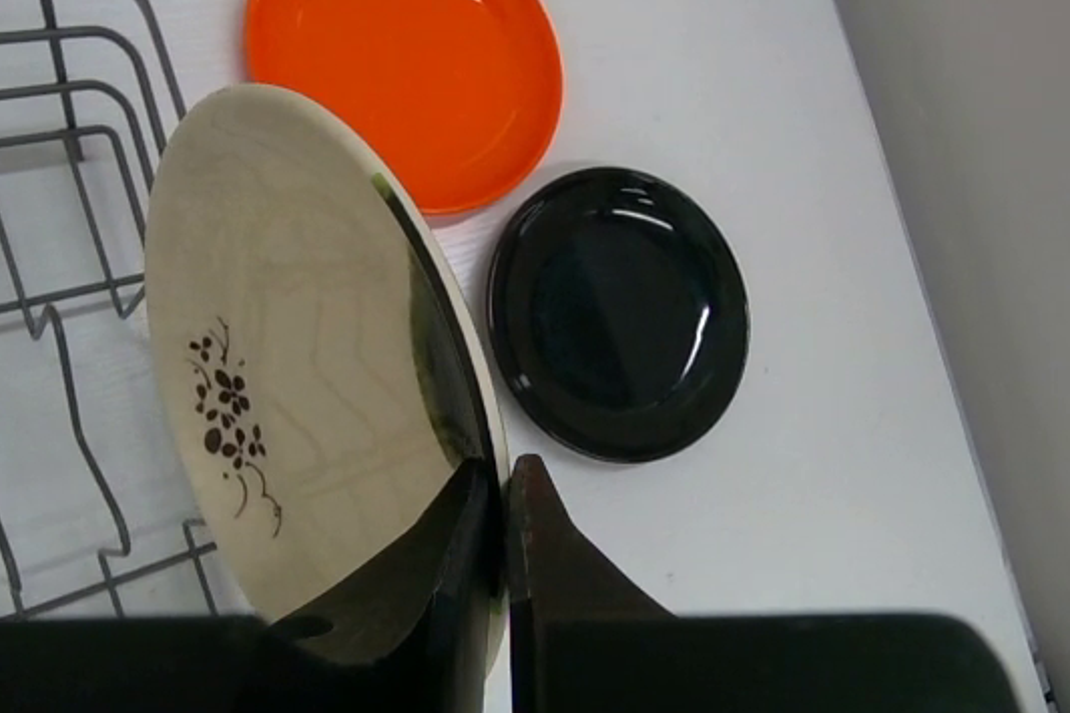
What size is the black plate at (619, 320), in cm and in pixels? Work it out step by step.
Actual span ≈ 14.9 cm
Opposite edges: (618, 169), (618, 460)
Span in pixels = 460 - 169 = 291 px
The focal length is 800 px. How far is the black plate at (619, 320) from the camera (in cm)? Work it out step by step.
Depth = focal length × actual span / span in pixels = 800 × 14.9 / 291 = 41.0 cm
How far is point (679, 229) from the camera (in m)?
0.424
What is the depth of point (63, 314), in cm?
31.2
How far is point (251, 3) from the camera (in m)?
0.343
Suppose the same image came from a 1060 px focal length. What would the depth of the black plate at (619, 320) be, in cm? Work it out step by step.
Depth = focal length × actual span / span in pixels = 1060 × 14.9 / 291 = 54.3 cm
